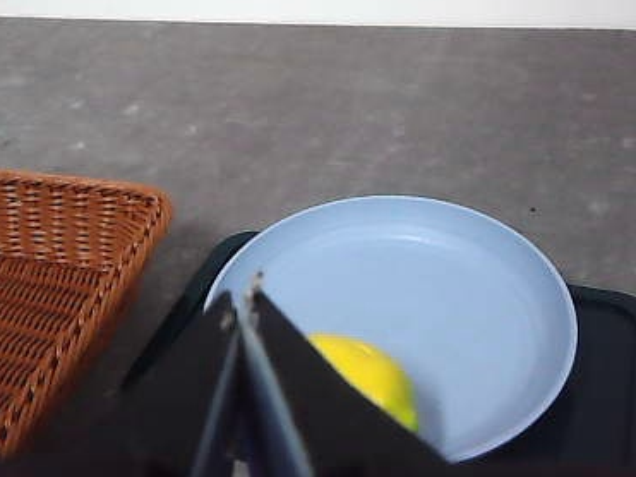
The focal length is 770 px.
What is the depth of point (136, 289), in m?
0.48
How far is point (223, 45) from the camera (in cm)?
80.4
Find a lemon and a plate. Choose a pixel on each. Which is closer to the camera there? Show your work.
Lemon: pixel (369, 369), depth ≈ 34.9 cm
Plate: pixel (422, 277), depth ≈ 45.3 cm
Compare the depths: 34.9 < 45.3
Answer: lemon
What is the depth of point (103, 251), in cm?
51.0
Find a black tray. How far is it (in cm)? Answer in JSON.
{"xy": [600, 421], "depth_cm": 36.9}
